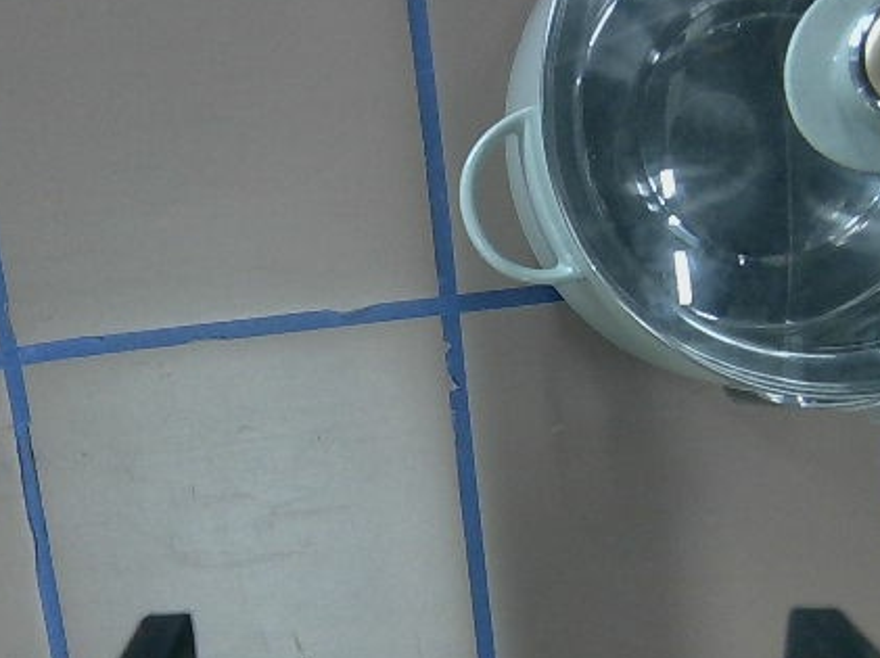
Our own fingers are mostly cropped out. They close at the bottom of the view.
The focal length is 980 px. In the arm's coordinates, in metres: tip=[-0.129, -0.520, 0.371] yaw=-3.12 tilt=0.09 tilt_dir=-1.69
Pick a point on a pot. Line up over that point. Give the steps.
Pot: pixel (538, 247)
Going straight down, the gripper lands at: (447, 391)
Gap right in the image ≈ 0.041 m
Gap up in the image ≈ 0.073 m
Image right, in the arm's axes = (cos(yaw), sin(yaw)) = (cos(-3.12), sin(-3.12)) = (-1.000, -0.022)
Image up, in the arm's axes = (-sin(yaw), cos(yaw)) = (0.022, -1.000)
Move = gap right × image right + gap up × image up = 0.041 × (-1.000, -0.022) + 0.073 × (0.022, -1.000) = (-0.039, -0.074) m
New position = tip + move = (-0.129, -0.520) + (-0.039, -0.074) = (-0.168, -0.594) m
Distance to move = √((-0.039)² + (-0.074)²) = 0.084 m
Lined up already (within 0.02 m)? 0.084 ≥ 0.02, so no
